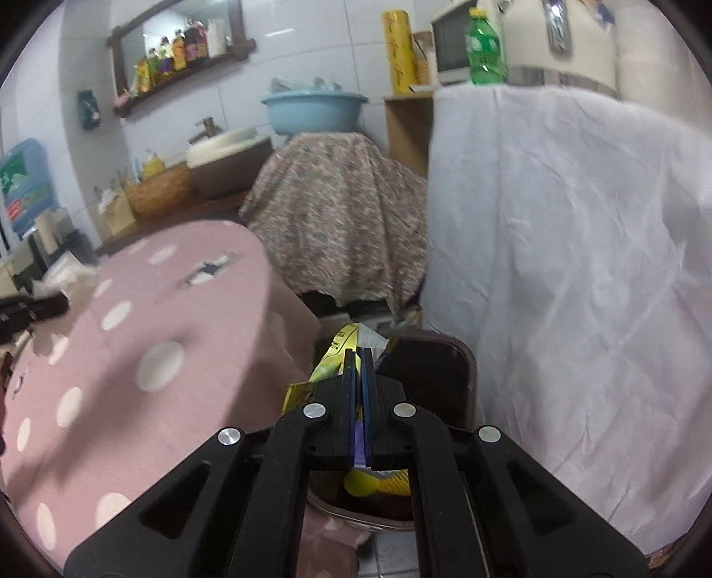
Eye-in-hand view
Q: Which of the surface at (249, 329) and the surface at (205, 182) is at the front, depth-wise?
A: The surface at (249, 329).
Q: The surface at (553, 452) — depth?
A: Approx. 174 mm.
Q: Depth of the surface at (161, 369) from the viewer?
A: Approx. 226 mm.
